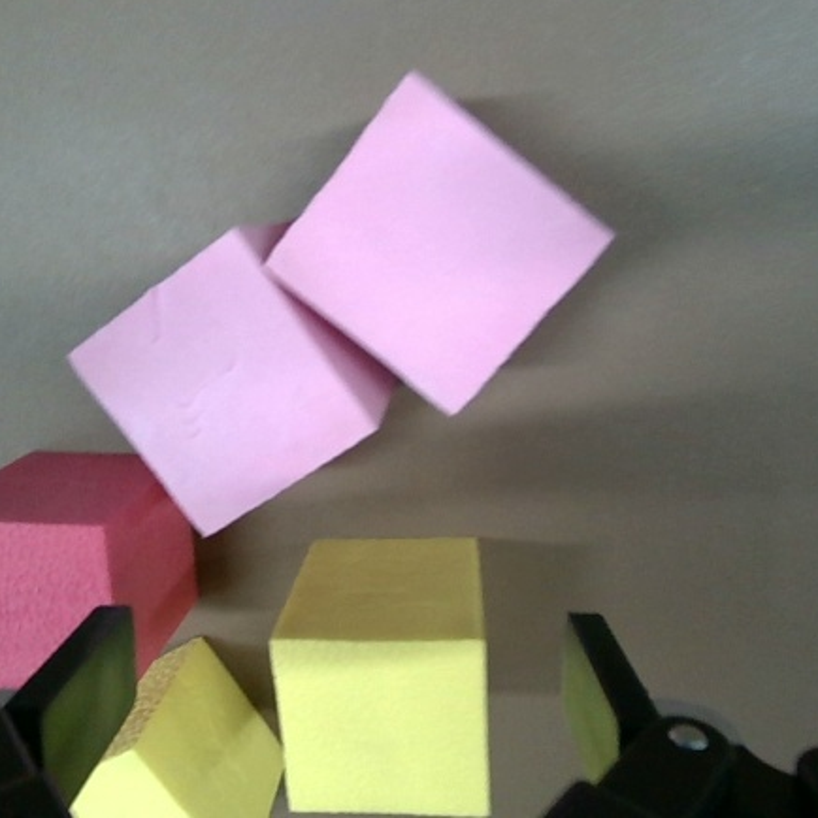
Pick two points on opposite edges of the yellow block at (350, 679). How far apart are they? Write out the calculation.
Real size ~ 6.1 cm
Edges: (274, 681), (487, 676)
Apparent size = sqrt((487 - 274)**2 + (681 - 676)**2) = 213 px
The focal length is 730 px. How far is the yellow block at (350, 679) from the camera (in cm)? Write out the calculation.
Depth = focal length * real size / apparent size = 730 * 6.1 / 213 = 20.9 cm
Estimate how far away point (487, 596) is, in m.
0.267
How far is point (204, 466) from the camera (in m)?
0.199
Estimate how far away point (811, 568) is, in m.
0.252
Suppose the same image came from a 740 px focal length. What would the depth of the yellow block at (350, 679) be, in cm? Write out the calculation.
Depth = focal length * real size / apparent size = 740 * 6.1 / 213 = 21.2 cm
